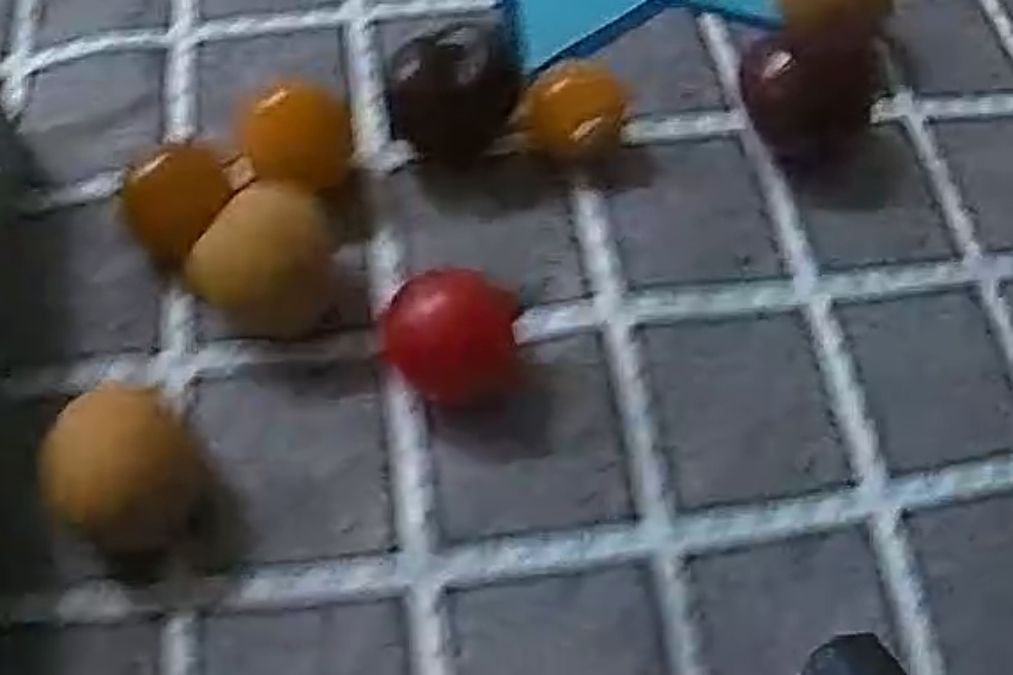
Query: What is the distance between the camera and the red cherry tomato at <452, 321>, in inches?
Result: That's 6.9 in.
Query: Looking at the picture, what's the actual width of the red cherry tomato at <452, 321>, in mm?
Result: I'd estimate 22 mm.
